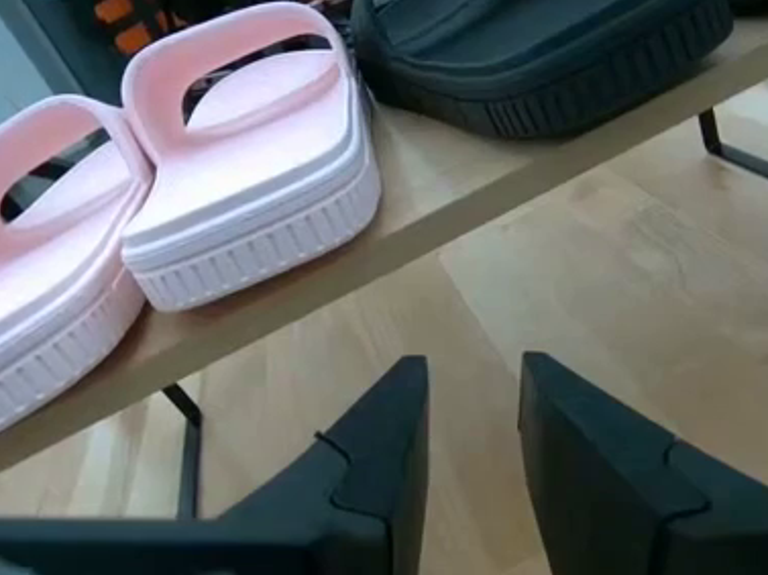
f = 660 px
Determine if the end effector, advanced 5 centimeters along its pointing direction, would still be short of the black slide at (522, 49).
Yep

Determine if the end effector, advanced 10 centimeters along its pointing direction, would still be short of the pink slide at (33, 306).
Nope

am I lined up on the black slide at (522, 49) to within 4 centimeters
Nope

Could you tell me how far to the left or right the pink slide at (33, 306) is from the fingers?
Left: 11.3 centimeters

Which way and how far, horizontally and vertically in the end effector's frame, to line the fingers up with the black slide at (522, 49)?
Right: 2.3 centimeters and up: 4.8 centimeters

